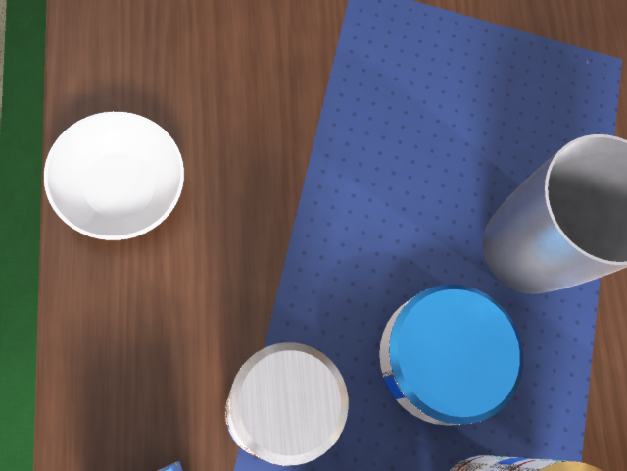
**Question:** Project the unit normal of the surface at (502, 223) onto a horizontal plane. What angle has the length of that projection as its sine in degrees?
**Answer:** 87

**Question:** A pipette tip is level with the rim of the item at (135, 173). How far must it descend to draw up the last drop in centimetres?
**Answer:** 2.1

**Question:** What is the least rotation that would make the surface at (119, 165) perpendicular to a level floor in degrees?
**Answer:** 90

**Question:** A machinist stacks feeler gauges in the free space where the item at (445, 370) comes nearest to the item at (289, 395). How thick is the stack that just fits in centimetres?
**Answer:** 4.9

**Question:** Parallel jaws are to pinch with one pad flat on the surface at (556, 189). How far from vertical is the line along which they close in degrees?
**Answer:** 86

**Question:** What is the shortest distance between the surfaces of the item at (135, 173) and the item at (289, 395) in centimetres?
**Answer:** 10.6

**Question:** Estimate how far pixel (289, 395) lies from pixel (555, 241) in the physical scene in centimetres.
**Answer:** 17.5

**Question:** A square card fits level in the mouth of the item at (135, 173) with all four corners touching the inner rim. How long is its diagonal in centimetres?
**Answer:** 8.1

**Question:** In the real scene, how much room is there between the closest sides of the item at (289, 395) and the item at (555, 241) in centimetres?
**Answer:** 14.6

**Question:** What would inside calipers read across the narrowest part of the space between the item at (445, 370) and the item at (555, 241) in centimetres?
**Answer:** 2.3

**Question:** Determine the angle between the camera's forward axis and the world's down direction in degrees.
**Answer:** 18

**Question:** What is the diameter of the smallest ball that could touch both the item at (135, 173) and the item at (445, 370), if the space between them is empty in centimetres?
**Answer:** 15.4

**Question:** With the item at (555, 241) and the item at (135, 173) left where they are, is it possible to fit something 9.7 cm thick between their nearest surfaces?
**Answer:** Yes

